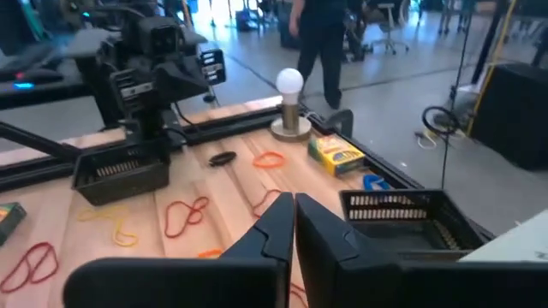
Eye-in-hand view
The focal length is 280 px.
Between the yellow-green crayon box located at [331, 151] and the black basket located at [412, 219], the one that lies farther from the camera is the yellow-green crayon box.
The real-world width of the yellow-green crayon box located at [331, 151] is close to 4.4 inches.
Straight-line distance, the yellow-green crayon box located at [331, 151] to the black basket located at [412, 219]: 7.6 inches.
